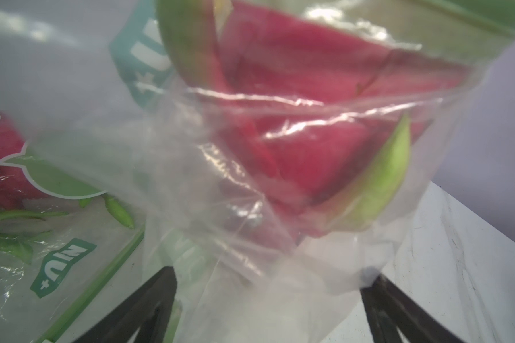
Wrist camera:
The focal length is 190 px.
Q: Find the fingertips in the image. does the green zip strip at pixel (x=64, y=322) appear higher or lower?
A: Lower
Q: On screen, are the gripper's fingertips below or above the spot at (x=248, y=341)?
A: Above
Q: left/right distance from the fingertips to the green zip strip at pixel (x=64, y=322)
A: Left 18.7 cm
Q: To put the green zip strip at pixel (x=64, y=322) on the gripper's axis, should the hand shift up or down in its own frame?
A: Down
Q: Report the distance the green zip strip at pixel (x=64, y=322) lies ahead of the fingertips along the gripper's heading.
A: 3.4 cm
